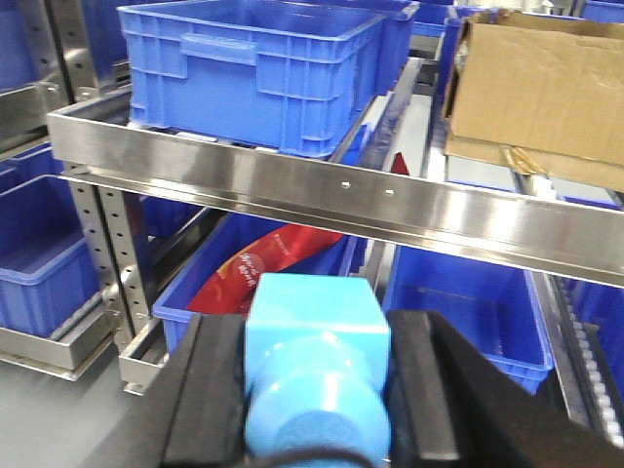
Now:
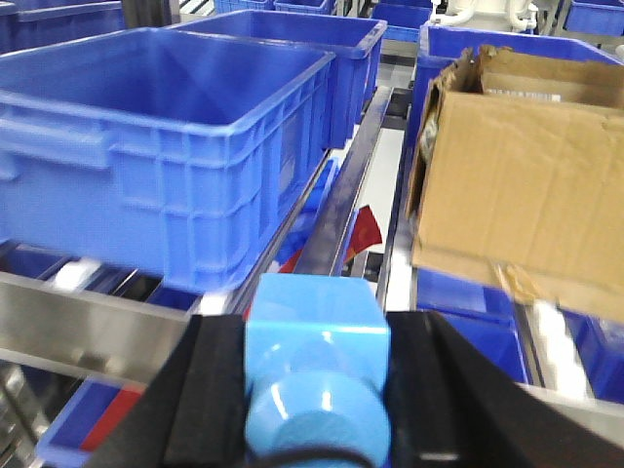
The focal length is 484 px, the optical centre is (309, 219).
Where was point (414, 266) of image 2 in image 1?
[447, 155]
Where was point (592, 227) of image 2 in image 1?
[569, 115]
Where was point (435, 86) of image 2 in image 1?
[466, 21]
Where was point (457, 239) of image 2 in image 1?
[479, 129]
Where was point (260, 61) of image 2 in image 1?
[324, 22]
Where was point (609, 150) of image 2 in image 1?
[580, 60]
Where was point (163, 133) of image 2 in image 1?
[293, 40]
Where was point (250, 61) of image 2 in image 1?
[316, 22]
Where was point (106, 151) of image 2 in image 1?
[255, 53]
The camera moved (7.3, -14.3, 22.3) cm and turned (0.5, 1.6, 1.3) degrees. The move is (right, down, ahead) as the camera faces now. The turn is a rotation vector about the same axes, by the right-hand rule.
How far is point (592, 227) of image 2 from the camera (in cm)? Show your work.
Same point in image 1: (569, 115)
Lens distortion: small
Without the rotation = (569, 115) rotated by (-0.5, -1.6, -1.3) degrees = (549, 115)
Shift in y = 115 - 227 = -112 px
Pixels from centre = 115 - 219 = -104 px
Depth = (focal length · move down - pixels from centre · move ahead) / shift = (484 · (-14.3) - (-104) · 22.3) / (-112) = (-6921.2 - (-2319.2)) / (-112) = -4602 / (-112) = 41.1 cm
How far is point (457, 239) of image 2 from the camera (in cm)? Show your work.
Same point in image 1: (479, 129)
Lens distortion: small
Without the rotation = (479, 129) rotated by (-0.5, -1.6, -1.3) degrees = (462, 131)
Shift in y = 131 - 239 = -108 px
Pixels from centre = 131 - 219 = -88 px
Depth = (focal length · move down - pixels from centre · move ahead) / shift = (484 · (-14.3) - (-88) · 22.3) / (-108) = (-6921.2 - (-1962.4)) / (-108) = -4958.8 / (-108) = 45.9 cm
